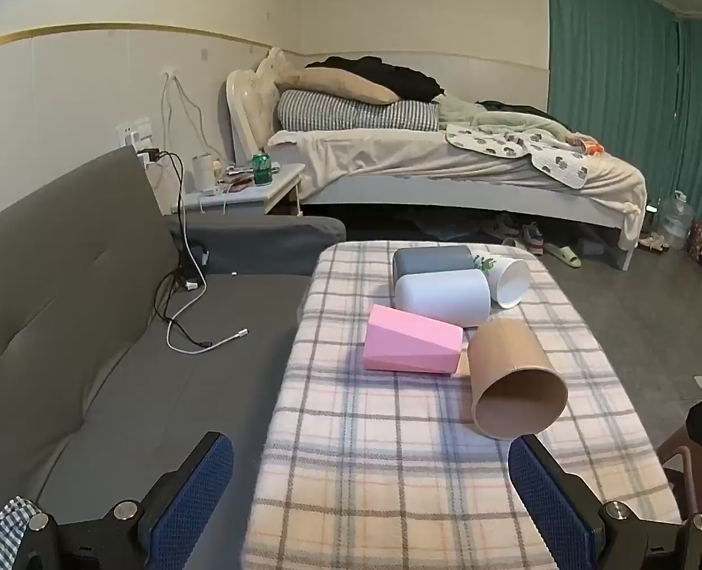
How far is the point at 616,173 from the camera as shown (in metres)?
1.352

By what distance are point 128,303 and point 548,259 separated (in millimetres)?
1844

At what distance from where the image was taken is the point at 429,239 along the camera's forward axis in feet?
6.112

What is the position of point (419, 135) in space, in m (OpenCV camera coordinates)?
(0.311, -0.715, 1.541)

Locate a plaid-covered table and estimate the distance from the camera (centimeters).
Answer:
(412, 490), 24.5 centimeters

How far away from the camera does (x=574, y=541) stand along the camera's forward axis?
0.166ft

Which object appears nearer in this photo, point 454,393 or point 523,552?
point 523,552

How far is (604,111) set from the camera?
2.371 metres

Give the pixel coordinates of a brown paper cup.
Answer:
(509, 382)

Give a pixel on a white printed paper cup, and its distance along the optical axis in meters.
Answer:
(506,279), 0.446 meters

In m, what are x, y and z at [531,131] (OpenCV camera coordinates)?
(0.969, -0.894, 1.642)

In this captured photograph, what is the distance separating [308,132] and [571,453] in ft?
5.540

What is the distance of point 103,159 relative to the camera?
706 millimetres

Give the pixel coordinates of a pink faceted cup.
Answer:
[412,342]

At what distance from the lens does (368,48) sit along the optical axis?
2.511m

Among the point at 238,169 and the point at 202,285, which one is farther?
the point at 238,169

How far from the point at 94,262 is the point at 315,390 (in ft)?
2.163

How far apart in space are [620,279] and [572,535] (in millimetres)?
2023

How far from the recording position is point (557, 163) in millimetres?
1396

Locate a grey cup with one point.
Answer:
[432,260]

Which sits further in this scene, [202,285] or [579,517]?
[202,285]

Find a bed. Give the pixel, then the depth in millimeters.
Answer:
[440,159], 1519 millimeters

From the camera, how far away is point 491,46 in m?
2.326
